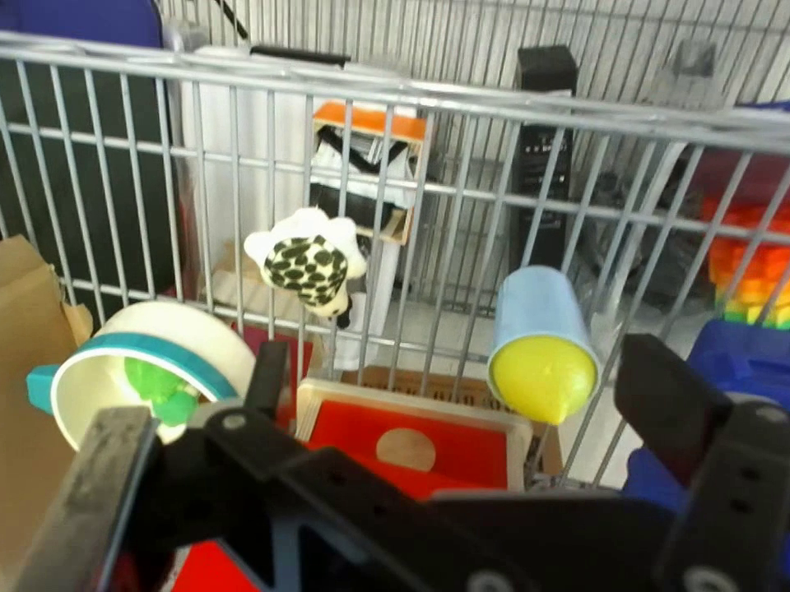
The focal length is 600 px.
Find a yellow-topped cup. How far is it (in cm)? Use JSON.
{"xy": [546, 329], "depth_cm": 26.0}
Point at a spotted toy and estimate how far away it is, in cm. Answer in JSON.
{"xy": [306, 262], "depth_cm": 30.1}
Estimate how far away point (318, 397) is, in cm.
38.2
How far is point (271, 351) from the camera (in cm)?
14.6
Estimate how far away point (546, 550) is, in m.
0.09
